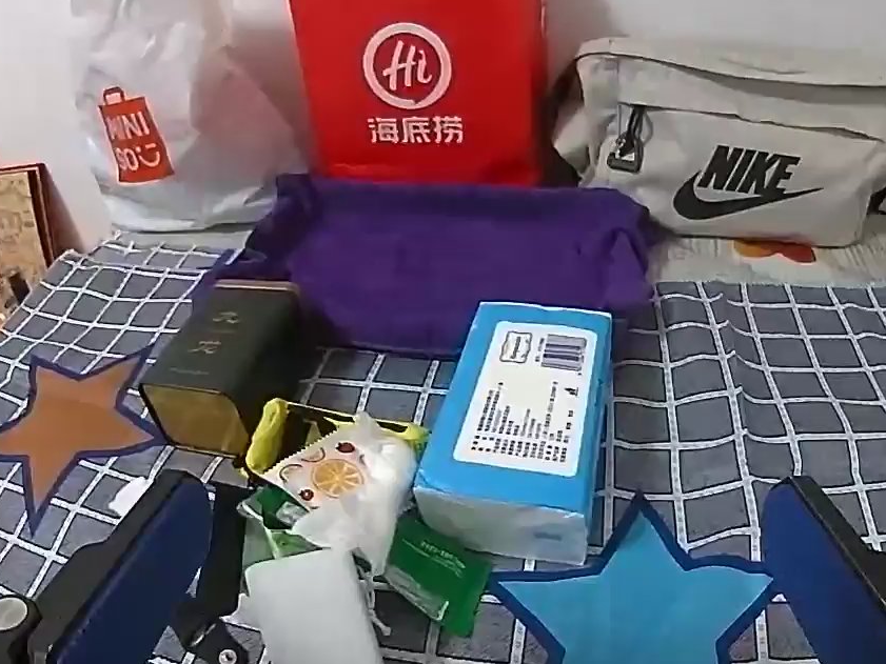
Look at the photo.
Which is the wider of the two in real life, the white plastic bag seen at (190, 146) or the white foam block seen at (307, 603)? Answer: white plastic bag
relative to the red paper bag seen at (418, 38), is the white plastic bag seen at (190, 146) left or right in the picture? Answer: left
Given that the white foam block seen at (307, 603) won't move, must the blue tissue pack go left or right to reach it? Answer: left
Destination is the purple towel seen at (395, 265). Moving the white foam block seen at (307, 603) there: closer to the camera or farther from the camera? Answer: farther
